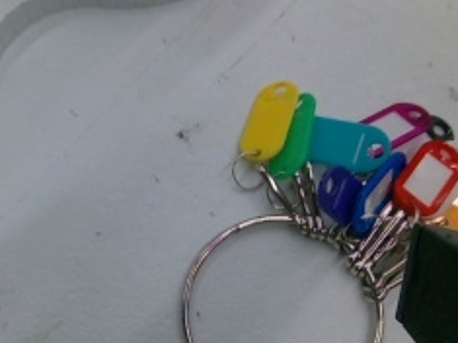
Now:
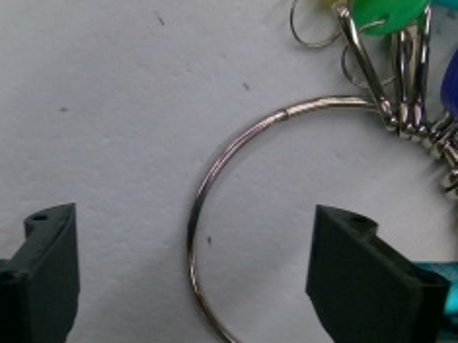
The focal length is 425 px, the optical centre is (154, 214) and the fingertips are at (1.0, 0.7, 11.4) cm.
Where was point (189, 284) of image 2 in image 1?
out of view
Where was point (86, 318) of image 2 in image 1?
out of view
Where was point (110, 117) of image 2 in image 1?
[127, 237]
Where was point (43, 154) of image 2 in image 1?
[85, 262]
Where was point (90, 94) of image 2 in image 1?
[115, 224]
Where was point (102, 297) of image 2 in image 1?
out of view
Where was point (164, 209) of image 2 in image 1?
[165, 294]
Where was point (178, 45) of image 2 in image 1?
[168, 193]
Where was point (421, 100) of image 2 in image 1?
[319, 213]
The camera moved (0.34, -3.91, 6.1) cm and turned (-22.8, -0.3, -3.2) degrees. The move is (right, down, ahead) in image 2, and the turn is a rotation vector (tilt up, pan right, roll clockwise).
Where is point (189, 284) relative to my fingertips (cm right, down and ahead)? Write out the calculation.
Same point in image 1: out of view, so can't triangulate
Depth: about 13.1 cm
Right of the camera = (x - centre x) * depth / focal length = (189 - 154) * 13.1 / 425 = 1.1 cm
Down from the camera = (y - centre y) * depth / focal length = (284 - 214) * 13.1 / 425 = 2.2 cm
Offset = (right, down, depth) - fingertips = (1.1, 2.2, 13.1) - (1.0, 0.7, 11.4) = (0.1, 1.5, 1.7) cm
Is that point where the fingertips would close? no
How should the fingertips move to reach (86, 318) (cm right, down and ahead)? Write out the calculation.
Same point in image 1: out of view, so can't triangulate
Depth: about 13.2 cm
Right of the camera = (x - centre x) * depth / focal length = (86 - 154) * 13.2 / 425 = -2.1 cm
Down from the camera = (y - centre y) * depth / focal length = (318 - 214) * 13.2 / 425 = 3.2 cm
Offset = (right, down, depth) - fingertips = (-2.1, 3.2, 13.2) - (1.0, 0.7, 11.4) = (-3.1, 2.5, 1.8) cm
Is that point where the fingertips would close? no
